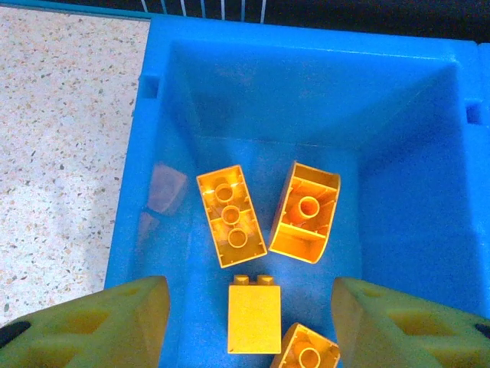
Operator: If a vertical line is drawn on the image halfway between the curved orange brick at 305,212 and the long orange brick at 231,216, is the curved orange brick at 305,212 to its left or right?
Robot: Right
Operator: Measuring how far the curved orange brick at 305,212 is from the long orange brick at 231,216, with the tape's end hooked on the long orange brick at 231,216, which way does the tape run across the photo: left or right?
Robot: Right
